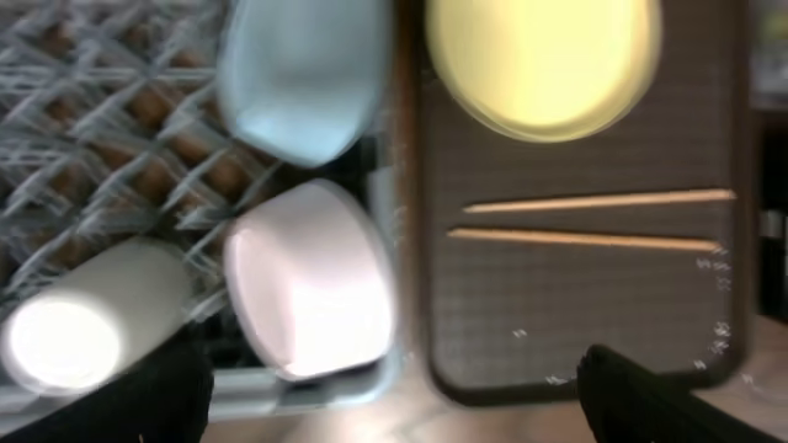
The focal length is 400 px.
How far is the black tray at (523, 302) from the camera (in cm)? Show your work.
Physical size ≈ 30.3 cm
Edges: (411, 212), (753, 193)
Size in the image = sqrt((753 - 411)^2 + (212 - 193)^2) = 343 px
Depth = focal length * physical size / size in the image = 400 * 30.3 / 343 = 35.3 cm
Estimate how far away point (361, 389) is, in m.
0.229
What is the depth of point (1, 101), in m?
0.275
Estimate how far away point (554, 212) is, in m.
0.338
